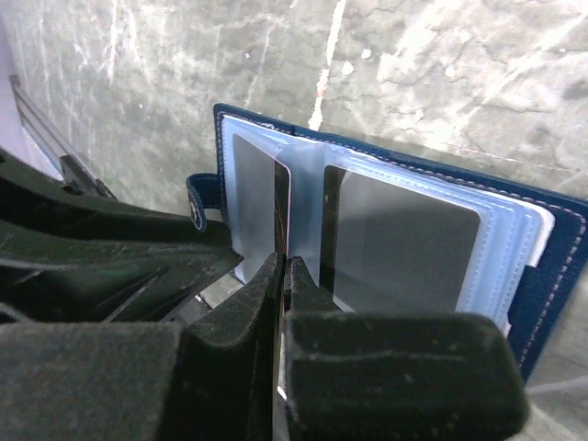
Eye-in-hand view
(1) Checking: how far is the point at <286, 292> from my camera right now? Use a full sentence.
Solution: The distance from the camera to the point at <286, 292> is 0.103 metres.
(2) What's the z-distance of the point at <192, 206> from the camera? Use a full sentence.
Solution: Along the camera's viewing axis, the point at <192, 206> is 0.184 metres out.
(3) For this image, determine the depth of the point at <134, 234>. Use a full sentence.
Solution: Looking through the camera, the point at <134, 234> is about 0.181 metres away.
